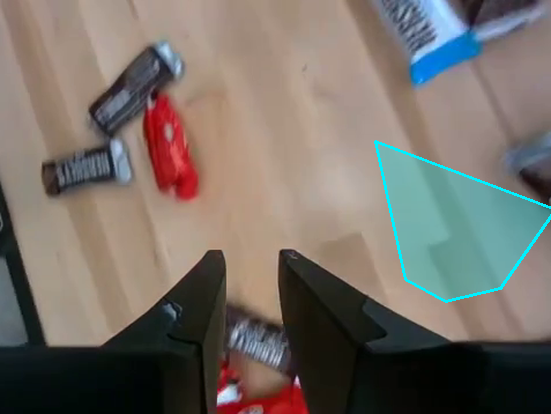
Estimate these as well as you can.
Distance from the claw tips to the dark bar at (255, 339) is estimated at 14.2cm.
